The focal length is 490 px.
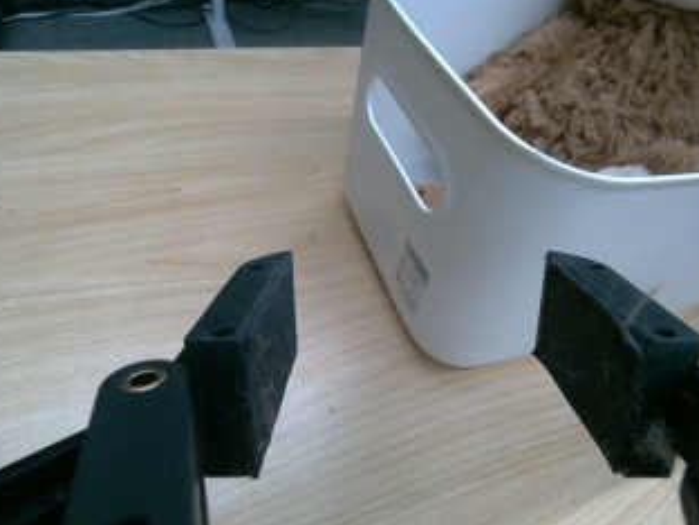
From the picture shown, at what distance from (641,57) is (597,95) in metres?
0.028

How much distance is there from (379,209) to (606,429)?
20.0 cm

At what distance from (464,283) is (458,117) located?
70 mm

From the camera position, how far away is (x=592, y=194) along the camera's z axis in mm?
153

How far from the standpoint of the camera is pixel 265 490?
0.214 metres

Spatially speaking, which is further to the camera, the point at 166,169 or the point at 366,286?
the point at 166,169

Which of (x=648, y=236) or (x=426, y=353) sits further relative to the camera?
(x=426, y=353)

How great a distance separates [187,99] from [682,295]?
0.368 meters

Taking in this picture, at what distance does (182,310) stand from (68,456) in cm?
20.8

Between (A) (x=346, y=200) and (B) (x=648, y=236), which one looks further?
(A) (x=346, y=200)

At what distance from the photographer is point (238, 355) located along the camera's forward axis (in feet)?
0.234

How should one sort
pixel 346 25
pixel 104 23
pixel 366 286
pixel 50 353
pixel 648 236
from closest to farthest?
pixel 648 236 → pixel 50 353 → pixel 366 286 → pixel 104 23 → pixel 346 25

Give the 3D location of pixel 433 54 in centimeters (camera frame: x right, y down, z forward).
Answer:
(3.2, -7.8, 18.2)

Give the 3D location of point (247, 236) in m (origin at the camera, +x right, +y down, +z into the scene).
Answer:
(-0.063, -0.016, 0.304)

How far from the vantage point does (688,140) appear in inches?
9.57

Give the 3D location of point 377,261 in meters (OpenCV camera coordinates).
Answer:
(0.017, -0.001, 0.287)

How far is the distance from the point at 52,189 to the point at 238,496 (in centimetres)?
21.7

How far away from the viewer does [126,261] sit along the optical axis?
278 mm

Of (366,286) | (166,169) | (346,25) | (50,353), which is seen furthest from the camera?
(346,25)

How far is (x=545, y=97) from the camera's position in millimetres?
265

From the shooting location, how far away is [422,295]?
0.777 ft

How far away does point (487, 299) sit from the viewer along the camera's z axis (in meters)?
0.210

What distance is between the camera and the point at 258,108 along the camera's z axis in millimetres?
390
